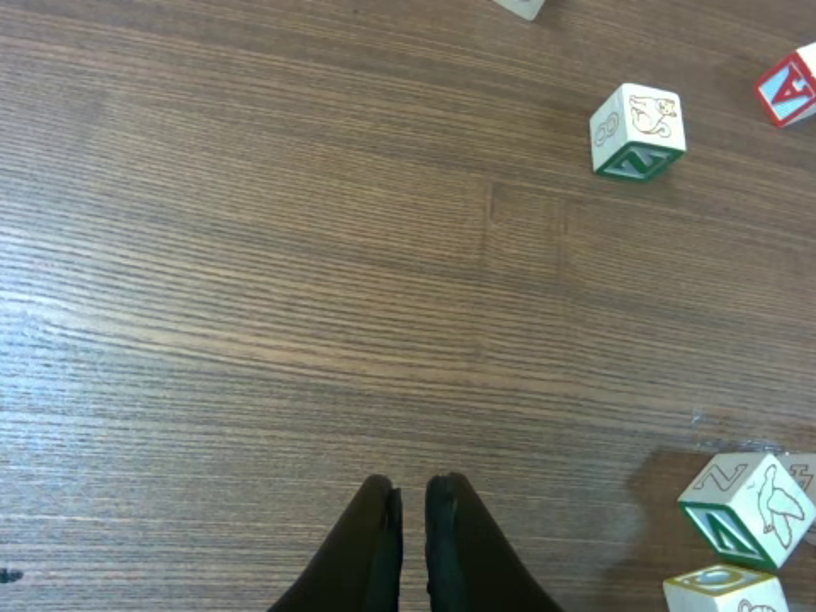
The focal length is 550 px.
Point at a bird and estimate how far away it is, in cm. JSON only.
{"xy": [781, 509], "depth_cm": 20.4}
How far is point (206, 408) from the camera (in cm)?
19.4
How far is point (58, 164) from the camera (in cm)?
20.5
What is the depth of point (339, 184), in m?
0.23
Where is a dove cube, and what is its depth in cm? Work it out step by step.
Position in the image: (747, 504)
Opposite edges: (714, 548), (785, 468)
Span in pixels = sqrt((785 - 714)**2 + (548 - 468)**2) = 107 px
True span ~ 4.3 cm
Distance = focal length * true span / span in pixels = 550 * 4.3 / 107 = 22.1 cm
